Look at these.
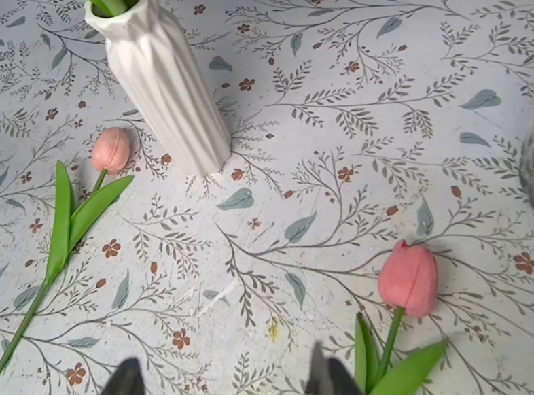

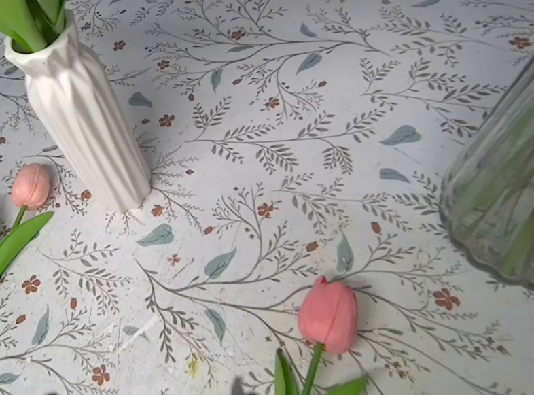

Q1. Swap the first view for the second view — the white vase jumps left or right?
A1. left

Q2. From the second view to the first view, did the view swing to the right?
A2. no

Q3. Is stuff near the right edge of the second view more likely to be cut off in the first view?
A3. yes

